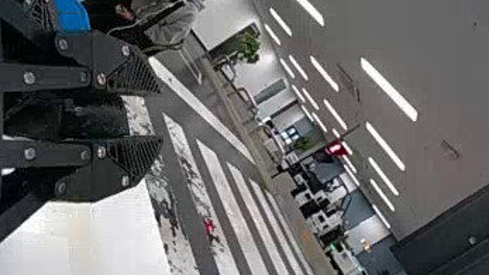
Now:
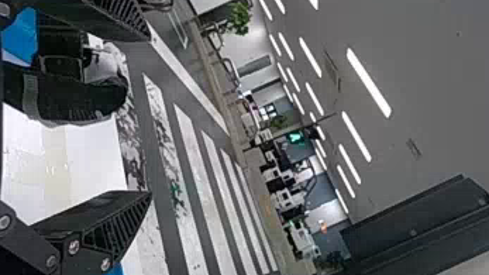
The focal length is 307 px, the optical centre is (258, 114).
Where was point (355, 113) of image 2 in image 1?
[380, 122]
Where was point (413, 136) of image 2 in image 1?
[446, 135]
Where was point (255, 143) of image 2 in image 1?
[282, 167]
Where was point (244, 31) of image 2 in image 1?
[255, 59]
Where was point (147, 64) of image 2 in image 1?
[165, 104]
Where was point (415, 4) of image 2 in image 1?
[422, 3]
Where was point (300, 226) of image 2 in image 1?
[342, 248]
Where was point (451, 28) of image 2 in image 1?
[466, 19]
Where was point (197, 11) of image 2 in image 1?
[207, 48]
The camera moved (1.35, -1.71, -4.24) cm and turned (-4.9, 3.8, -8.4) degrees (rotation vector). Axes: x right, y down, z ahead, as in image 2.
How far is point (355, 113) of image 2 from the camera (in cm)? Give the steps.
In image 1: (380, 122)
Lens distortion: small
Corrected for the turn = (380, 122) rotated by (4.9, -3.8, 8.4) degrees = (356, 112)
Shift in x = 356 - 355 = 1 px, too small to triangulate
Depth by eye: about 614.7 cm
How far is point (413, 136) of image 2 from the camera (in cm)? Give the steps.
In image 1: (446, 135)
Lens distortion: small
Corrected for the turn = (446, 135) rotated by (4.9, -3.8, 8.4) degrees = (415, 133)
Shift in y = 133 - 136 = -3 px, too small to triangulate
Depth by eye: about 405.3 cm
